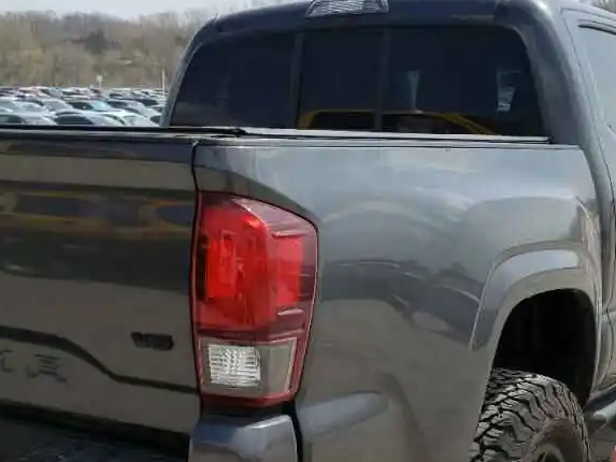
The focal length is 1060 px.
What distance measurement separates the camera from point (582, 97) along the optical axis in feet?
12.0

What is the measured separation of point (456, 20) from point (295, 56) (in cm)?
66

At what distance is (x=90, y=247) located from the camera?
7.53 ft

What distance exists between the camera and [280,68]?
413cm

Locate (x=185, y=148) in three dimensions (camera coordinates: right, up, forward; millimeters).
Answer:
(-254, 170, 2176)

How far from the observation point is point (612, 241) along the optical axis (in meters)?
3.62

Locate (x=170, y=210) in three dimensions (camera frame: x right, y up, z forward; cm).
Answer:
(-29, 4, 220)

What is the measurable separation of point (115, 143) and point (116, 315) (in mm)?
373

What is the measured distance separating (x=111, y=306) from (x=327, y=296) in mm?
470

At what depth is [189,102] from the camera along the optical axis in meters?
4.33

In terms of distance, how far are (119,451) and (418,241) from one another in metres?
0.85

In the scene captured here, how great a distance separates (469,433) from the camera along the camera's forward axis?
2.70m

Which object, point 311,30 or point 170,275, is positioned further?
point 311,30

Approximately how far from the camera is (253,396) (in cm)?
214

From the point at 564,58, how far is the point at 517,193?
0.85 m

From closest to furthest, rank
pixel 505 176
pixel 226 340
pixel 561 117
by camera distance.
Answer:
pixel 226 340
pixel 505 176
pixel 561 117

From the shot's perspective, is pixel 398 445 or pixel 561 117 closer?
pixel 398 445

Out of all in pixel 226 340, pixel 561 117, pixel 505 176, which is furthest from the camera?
pixel 561 117

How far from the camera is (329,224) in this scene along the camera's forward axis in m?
2.29

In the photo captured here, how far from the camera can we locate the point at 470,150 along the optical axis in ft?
9.46

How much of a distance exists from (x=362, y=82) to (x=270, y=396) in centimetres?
203

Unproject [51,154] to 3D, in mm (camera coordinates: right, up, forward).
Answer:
(-575, 173, 2330)

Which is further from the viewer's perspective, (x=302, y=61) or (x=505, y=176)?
(x=302, y=61)
